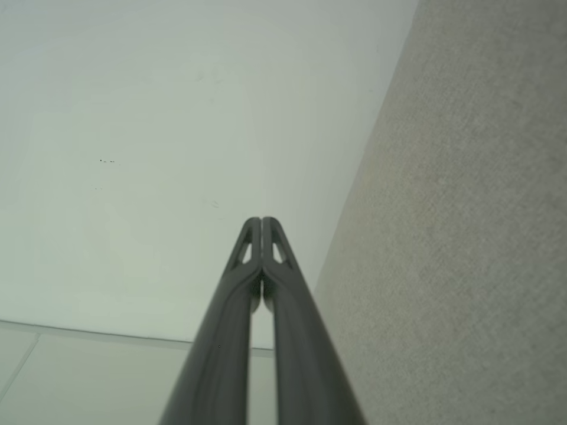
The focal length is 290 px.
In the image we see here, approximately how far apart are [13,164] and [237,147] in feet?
1.701

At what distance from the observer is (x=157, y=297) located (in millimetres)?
796

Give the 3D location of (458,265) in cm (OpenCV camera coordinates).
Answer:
(11.9, 3.6, 20.5)

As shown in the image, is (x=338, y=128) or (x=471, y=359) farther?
(x=338, y=128)

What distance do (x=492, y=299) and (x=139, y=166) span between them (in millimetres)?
652

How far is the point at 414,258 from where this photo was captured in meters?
0.257

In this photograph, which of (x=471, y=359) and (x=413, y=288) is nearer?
(x=471, y=359)

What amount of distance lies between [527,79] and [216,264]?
0.723 meters

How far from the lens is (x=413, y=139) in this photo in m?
0.284

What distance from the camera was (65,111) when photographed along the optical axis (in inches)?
21.35

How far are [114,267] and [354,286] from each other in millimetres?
655

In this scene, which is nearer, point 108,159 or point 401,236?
point 401,236

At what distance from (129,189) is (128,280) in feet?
0.907

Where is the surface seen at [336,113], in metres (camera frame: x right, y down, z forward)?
(0.103, -0.197, 0.576)

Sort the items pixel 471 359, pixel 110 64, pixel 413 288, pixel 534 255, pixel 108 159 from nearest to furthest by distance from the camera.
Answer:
pixel 534 255
pixel 471 359
pixel 413 288
pixel 110 64
pixel 108 159

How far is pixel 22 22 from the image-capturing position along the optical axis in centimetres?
44.8

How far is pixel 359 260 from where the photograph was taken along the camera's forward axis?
0.383 m

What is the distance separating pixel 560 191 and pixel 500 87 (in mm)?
79

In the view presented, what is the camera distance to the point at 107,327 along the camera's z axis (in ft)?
2.858

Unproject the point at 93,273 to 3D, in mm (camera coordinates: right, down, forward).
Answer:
(-525, 168, 754)

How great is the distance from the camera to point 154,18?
467 millimetres

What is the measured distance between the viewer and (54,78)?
1.657ft

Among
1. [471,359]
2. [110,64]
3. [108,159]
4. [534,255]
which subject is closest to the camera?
[534,255]
